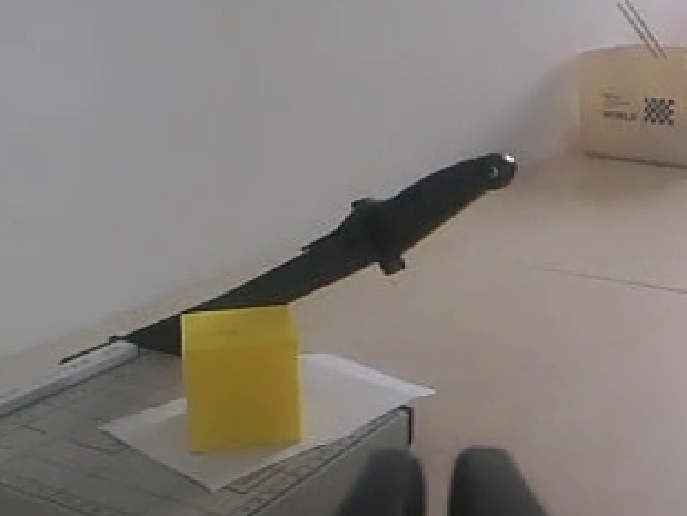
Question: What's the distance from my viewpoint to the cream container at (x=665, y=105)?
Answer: 137.5 cm

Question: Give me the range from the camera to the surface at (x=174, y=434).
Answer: 61.0 cm

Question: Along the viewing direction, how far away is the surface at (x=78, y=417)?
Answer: 64.1 cm

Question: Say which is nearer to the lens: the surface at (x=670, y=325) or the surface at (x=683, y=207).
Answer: The surface at (x=670, y=325)

